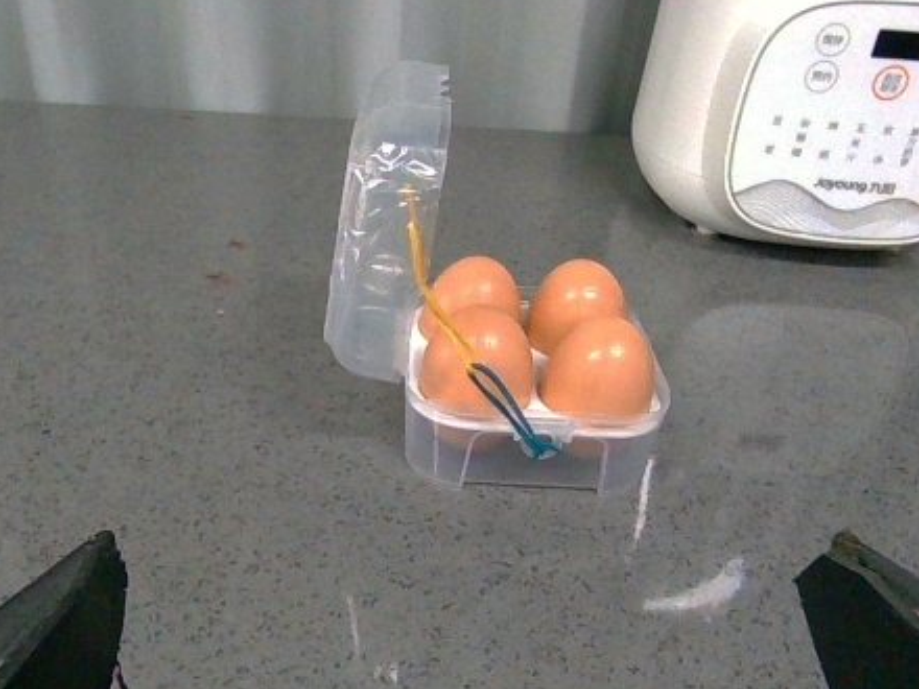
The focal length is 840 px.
44 cm forward along the gripper axis — would that still leave it short of the egg seen at (579, 293)?
no
Is the egg seen at (579, 293) left or right of the gripper, and by how much in centimeters? Number only. Use signs: + is left.
-6.9
